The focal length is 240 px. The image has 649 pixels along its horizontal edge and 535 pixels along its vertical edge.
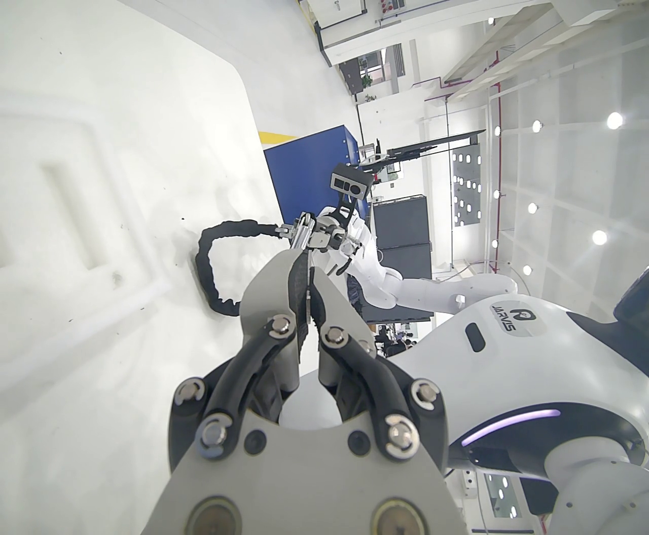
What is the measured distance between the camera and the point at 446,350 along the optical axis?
1.426ft

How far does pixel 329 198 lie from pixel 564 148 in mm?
5815

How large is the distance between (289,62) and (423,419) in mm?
3899

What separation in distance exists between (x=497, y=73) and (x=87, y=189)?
7.446 metres

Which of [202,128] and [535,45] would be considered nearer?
[202,128]

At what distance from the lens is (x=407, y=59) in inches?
222.21

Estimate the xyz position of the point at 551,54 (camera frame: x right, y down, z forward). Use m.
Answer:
(4.411, -3.963, 3.802)

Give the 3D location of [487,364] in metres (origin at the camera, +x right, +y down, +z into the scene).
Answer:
(0.267, 0.140, 0.354)

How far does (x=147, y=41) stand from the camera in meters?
0.333

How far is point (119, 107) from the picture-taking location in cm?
28.7

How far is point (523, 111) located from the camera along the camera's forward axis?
4.822 m

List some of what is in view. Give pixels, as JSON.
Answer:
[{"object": "key", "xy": [307, 303]}]

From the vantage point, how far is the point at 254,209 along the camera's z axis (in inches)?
23.08

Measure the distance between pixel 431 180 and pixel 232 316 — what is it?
6.886 m

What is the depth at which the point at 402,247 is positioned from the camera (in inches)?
149.09

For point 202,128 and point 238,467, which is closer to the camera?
point 238,467

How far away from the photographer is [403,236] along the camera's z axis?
3.739 meters

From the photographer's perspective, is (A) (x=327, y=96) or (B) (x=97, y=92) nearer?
(B) (x=97, y=92)
